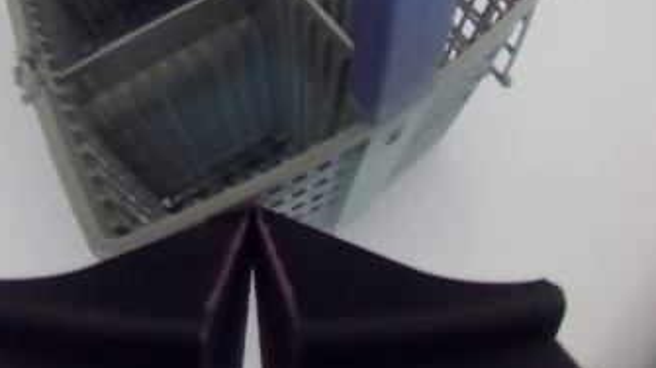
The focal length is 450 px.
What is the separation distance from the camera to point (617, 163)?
0.227 meters

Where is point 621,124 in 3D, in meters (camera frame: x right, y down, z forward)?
(0.187, -0.027, 0.236)

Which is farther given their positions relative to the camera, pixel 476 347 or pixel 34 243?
pixel 34 243

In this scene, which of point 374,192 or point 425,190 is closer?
point 374,192

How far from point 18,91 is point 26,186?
0.068 meters

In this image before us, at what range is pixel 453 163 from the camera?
0.731 feet

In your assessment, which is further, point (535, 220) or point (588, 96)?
point (588, 96)

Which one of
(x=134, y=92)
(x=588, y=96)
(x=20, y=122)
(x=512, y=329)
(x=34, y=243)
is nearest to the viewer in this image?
(x=512, y=329)

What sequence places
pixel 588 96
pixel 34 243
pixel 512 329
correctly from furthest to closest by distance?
pixel 588 96
pixel 34 243
pixel 512 329

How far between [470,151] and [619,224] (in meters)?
0.103

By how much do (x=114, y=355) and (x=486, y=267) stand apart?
0.638 feet

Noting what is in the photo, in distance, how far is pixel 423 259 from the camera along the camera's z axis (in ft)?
0.676

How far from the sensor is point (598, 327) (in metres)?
0.196

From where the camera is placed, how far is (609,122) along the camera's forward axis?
0.775ft

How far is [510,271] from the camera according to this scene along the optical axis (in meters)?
0.206

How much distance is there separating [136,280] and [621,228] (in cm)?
25.1

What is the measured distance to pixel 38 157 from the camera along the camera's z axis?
0.688 feet

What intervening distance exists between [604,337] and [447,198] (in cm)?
12.1

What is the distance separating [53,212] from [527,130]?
0.259 meters

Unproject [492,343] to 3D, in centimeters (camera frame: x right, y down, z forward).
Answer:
(1.9, 1.9, 4.6)

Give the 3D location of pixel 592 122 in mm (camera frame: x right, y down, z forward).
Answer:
(162, -29, 235)

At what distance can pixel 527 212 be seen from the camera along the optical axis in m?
0.216

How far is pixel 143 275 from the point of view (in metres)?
0.056
